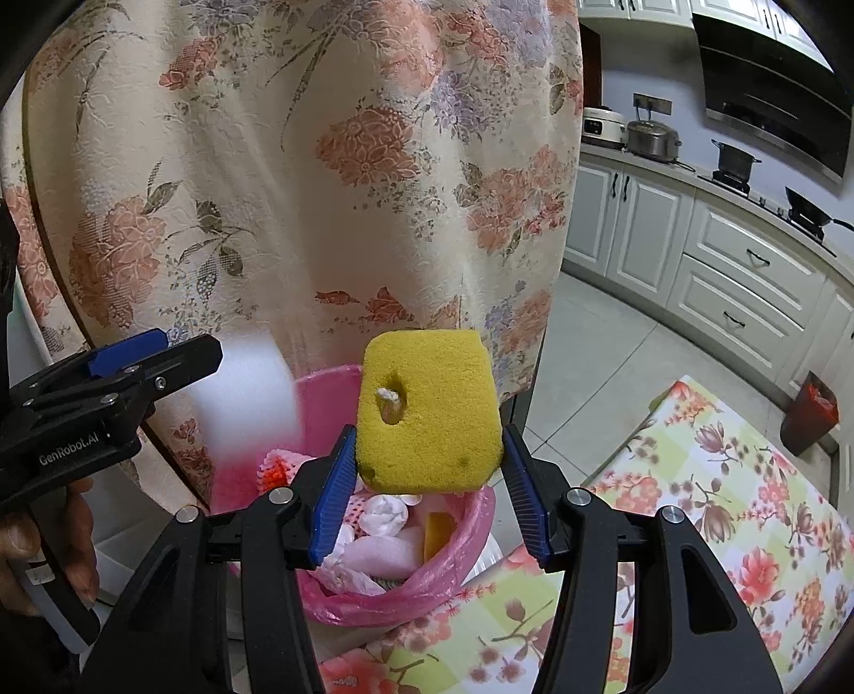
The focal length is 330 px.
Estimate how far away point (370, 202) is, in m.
0.250
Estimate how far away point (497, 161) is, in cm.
32.3
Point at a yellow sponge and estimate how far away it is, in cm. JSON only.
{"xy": [446, 442], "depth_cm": 11.1}
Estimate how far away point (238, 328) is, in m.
0.268
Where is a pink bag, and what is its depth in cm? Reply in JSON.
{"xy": [330, 391], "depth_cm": 33.5}
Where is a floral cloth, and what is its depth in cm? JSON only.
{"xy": [324, 174], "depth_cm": 23.5}
